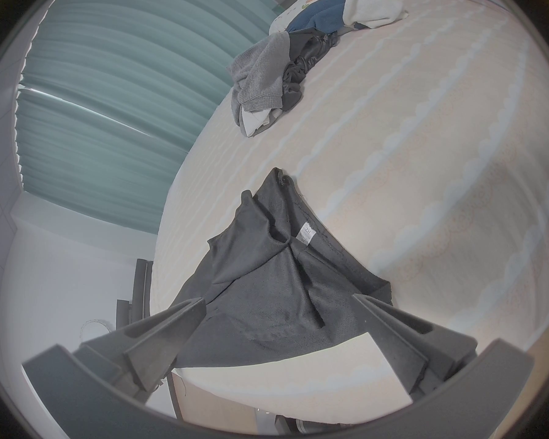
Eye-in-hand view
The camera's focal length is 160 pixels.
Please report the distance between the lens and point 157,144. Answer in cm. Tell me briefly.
Somewhere near 123.0cm.
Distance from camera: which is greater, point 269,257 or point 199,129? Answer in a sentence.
It's point 199,129.
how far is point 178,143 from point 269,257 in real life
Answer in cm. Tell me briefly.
Around 163.7cm, point to point.
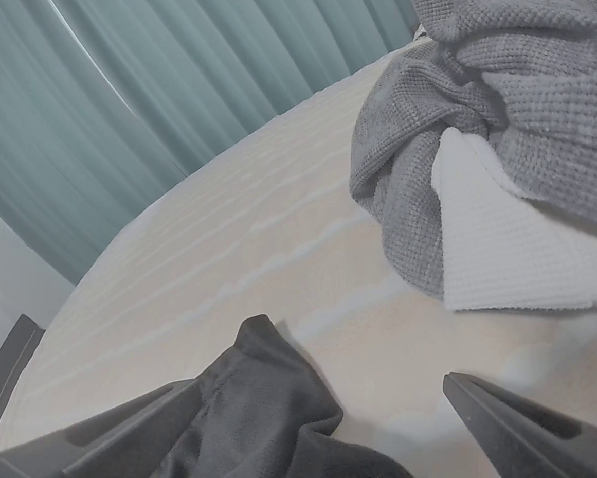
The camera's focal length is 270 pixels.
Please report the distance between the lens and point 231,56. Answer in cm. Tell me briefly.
Somewhere near 96.8cm.
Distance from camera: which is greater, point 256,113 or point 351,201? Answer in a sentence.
It's point 256,113.
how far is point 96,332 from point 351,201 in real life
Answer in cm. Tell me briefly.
Around 47.0cm, point to point.
